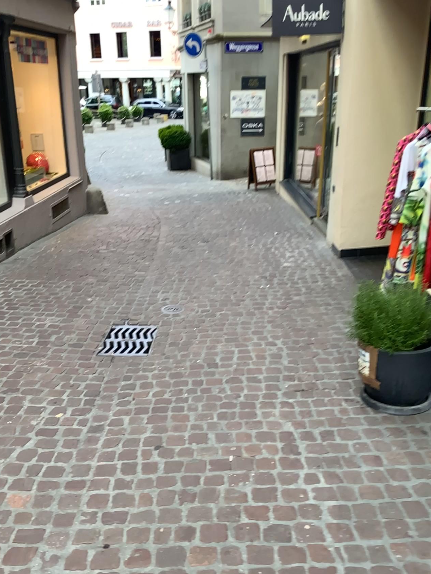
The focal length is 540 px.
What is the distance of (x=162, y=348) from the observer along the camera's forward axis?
3977mm

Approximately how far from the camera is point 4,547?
6.77 ft

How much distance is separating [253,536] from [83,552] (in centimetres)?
65

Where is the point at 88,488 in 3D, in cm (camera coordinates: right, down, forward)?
(-57, 90, 240)

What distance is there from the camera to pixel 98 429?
288cm

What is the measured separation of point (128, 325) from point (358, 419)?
214 centimetres

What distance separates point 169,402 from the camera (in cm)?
319

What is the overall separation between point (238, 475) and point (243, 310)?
2310mm

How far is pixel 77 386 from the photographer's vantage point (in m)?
3.37

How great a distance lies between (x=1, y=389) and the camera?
3.29 meters

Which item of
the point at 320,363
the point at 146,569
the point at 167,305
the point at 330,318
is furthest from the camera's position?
the point at 167,305

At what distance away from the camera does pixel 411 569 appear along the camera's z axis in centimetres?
193

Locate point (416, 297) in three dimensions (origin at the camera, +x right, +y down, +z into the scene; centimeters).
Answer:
(112, 6, 301)

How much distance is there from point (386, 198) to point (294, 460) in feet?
5.97

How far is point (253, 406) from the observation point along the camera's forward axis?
3.10 m

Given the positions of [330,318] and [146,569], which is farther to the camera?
[330,318]

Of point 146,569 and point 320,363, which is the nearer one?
point 146,569

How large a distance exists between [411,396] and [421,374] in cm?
14

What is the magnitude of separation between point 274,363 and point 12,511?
1.93 meters

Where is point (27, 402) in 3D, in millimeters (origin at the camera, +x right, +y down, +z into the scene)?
(-1100, 673, 3149)

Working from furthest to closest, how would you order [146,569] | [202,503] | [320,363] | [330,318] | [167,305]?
1. [167,305]
2. [330,318]
3. [320,363]
4. [202,503]
5. [146,569]

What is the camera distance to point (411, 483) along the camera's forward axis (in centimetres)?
237

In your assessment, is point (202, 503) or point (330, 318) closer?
point (202, 503)
